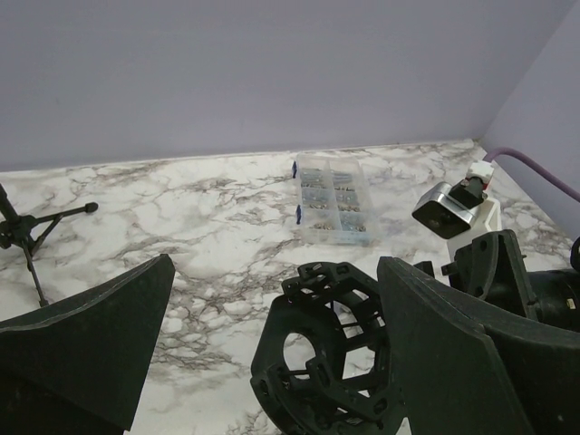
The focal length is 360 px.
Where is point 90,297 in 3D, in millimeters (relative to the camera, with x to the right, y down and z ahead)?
(-56, 21, 98)

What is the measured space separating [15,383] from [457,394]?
0.091 m

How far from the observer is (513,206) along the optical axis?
793mm

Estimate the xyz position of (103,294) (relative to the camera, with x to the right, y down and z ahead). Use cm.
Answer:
(-5.4, 2.1, 10.1)

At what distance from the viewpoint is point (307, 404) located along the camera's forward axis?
0.196 m

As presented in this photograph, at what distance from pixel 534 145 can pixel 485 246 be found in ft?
2.518

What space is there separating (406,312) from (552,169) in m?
0.903

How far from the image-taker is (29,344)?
0.067 m

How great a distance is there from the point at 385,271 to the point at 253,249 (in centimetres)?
46.6

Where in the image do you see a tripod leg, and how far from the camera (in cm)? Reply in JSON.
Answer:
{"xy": [63, 215], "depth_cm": 53.3}

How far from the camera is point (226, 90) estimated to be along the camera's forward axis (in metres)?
0.637

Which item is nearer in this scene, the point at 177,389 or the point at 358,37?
the point at 177,389

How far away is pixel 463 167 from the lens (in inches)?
33.86

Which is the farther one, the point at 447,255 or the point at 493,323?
the point at 447,255

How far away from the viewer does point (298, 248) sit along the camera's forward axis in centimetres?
61.0

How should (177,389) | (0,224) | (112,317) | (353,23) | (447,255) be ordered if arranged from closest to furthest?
(112,317) < (177,389) < (0,224) < (353,23) < (447,255)

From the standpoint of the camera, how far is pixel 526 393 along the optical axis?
5.8 cm

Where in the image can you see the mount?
[272,354]

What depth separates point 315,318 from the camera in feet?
0.802
